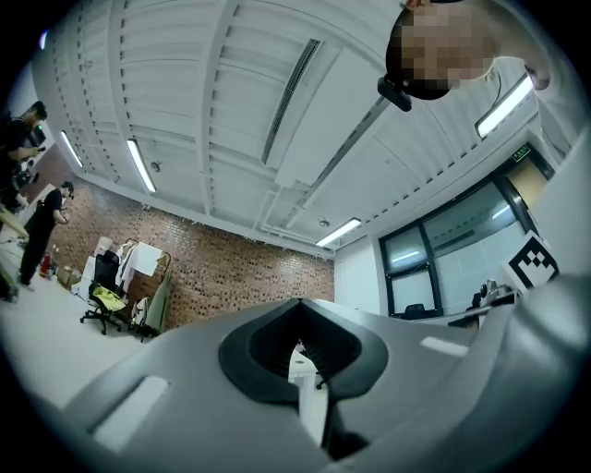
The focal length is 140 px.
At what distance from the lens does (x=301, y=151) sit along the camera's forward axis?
138.4 centimetres

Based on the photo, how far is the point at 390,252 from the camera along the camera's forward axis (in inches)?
102.82

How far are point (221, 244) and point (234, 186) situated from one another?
1.240 meters

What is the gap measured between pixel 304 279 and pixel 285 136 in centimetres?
286.3

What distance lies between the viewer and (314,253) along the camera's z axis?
3543mm

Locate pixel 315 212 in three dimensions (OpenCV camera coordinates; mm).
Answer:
(374, -400, 2750)

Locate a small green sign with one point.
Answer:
(523, 154)

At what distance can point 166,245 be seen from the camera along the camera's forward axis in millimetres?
2164

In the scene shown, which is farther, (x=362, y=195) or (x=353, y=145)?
(x=362, y=195)

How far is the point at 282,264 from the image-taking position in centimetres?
310.8

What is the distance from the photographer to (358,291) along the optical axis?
2.682 metres

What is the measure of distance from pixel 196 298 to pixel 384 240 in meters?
3.991

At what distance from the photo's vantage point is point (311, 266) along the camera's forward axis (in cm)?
342.2

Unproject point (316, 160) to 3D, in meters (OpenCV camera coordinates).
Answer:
(0.221, -0.820, 1.458)

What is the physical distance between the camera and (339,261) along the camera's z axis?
3554 millimetres

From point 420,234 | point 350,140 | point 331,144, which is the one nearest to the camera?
point 331,144

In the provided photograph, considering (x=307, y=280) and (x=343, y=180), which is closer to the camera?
(x=343, y=180)

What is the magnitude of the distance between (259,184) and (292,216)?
931 mm
